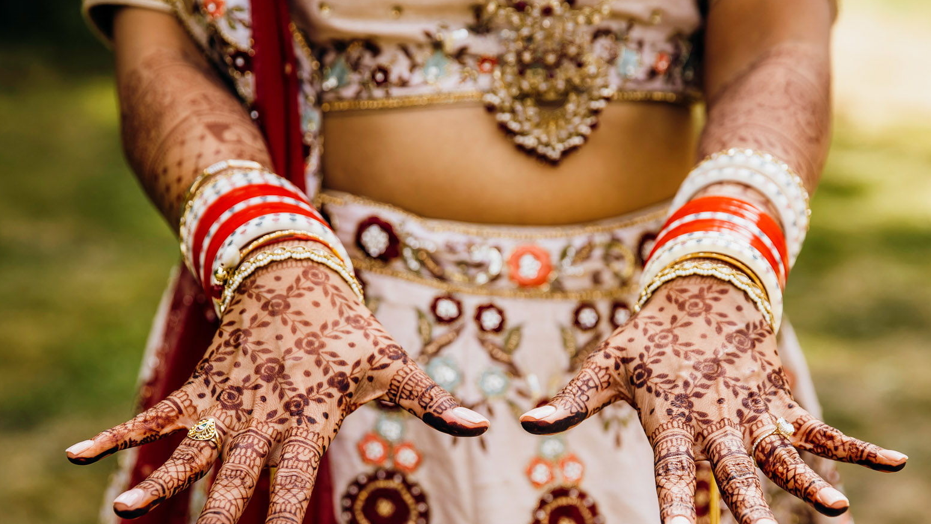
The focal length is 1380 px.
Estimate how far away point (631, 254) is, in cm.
86.5
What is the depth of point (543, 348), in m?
0.853
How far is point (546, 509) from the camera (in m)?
0.842
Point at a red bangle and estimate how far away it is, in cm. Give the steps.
Location: (724, 228)
Opposite edges: (671, 227), (783, 263)
Apparent size = sqrt((783 - 671)**2 + (263 - 227)**2) = 118 px
Actual size ~ 6.2 cm
Depth = focal length * actual size / apparent size = 1380 * 6.2 / 118 = 72.5 cm
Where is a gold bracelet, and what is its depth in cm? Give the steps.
Location: (277, 257)
Opposite edges: (229, 278), (344, 263)
Apparent size = sqrt((344 - 229)**2 + (278 - 263)**2) = 116 px
Actual size ~ 6.0 cm
Depth = focal length * actual size / apparent size = 1380 * 6.0 / 116 = 71.4 cm
